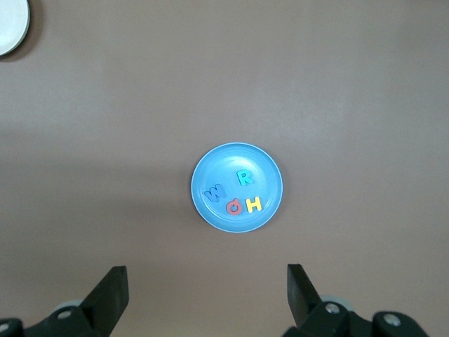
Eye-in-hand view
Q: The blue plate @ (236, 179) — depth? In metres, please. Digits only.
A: 0.605
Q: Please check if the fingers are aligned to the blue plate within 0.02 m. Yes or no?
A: No.
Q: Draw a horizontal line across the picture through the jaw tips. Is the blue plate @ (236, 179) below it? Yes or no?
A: No.
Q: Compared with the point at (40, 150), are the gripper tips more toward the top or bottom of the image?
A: Bottom.
